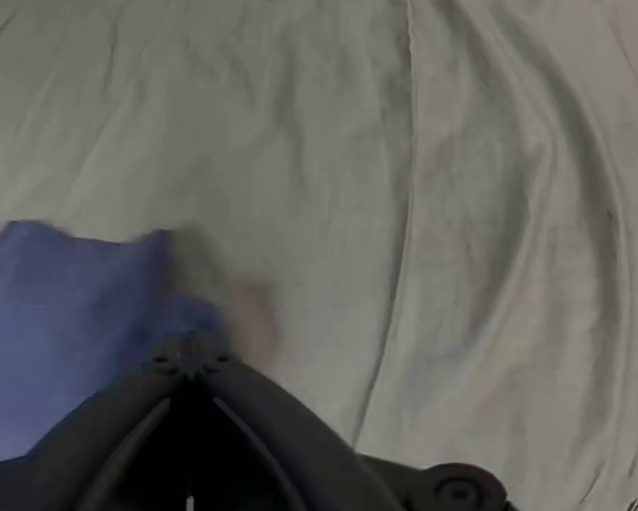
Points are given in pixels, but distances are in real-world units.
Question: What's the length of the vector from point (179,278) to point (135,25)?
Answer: Close to 25.8 centimetres.

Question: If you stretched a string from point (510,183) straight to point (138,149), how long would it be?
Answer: Somewhere around 24.5 centimetres.

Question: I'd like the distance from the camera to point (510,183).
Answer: 22.0 centimetres from the camera.

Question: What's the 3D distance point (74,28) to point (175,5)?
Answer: Estimated: 12.4 centimetres.

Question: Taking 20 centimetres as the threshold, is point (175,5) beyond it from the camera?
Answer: Yes.

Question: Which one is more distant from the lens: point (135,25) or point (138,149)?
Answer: Point (135,25) is more distant.

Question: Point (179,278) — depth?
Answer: I'd estimate 21.2 centimetres.

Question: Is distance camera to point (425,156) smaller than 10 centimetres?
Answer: No.

